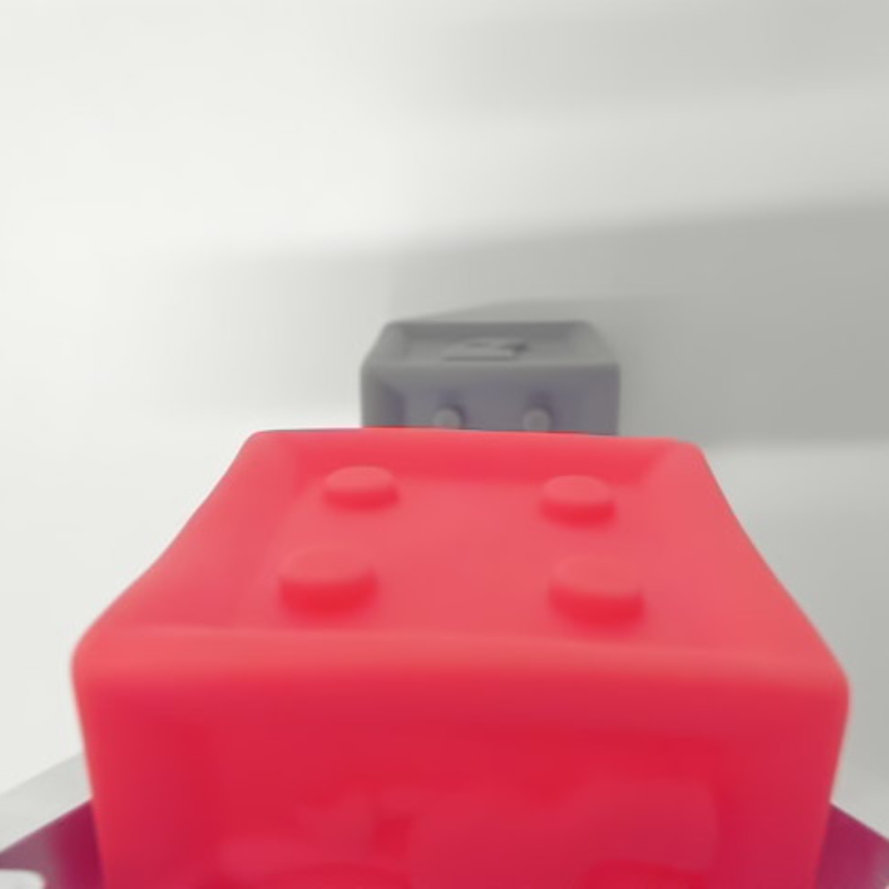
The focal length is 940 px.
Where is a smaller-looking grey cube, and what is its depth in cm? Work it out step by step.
Location: (493, 376)
Opposite edges: (360, 375), (619, 378)
Span in the image = √((619 − 360)² + (378 − 375)²) = 259 px
Physical span ≈ 5.4 cm
Distance = focal length × physical span ÷ span in the image = 940 × 5.4 ÷ 259 = 19.6 cm
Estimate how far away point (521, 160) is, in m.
0.234
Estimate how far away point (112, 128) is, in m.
0.233
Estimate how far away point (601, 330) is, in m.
0.246
